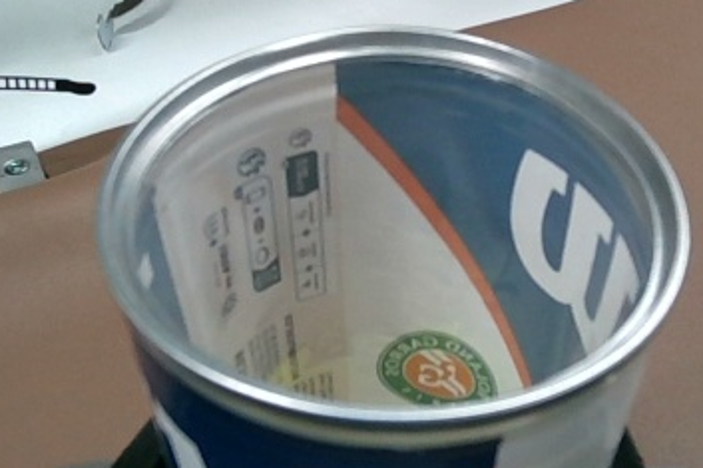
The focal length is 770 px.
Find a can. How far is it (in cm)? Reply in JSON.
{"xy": [393, 249], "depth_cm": 15.5}
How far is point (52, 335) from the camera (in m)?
0.31
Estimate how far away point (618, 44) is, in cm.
54.5
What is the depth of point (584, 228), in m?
0.13
